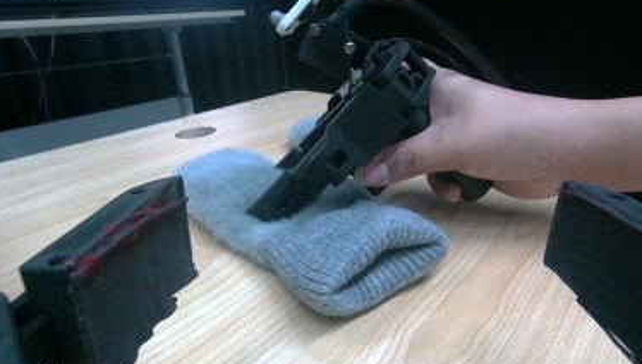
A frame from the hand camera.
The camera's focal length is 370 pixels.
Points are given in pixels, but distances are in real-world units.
**Question:** how far apart pixel <448, 337> and pixel <484, 249>
**Answer:** 7 centimeters

**Question:** Along the optical axis, what's the offset from pixel <448, 337> to pixel <277, 110>?
**Answer:** 39 centimeters

**Question:** How much distance separates the camera from pixel <421, 303>?
**Answer:** 18 centimeters

**Question:** Quick one: depth of pixel <369, 282>?
**Answer:** 18 centimeters

**Question:** From the camera's point of view, is pixel <484, 249> more than 40 centimeters away?
**Answer:** no

**Question:** How much is the distance from pixel <539, 349> to pixel <277, 110>?
**Answer:** 47 centimeters

**Question:** How far off is pixel <421, 303> from pixel <148, 12>?
**Answer:** 129 centimeters

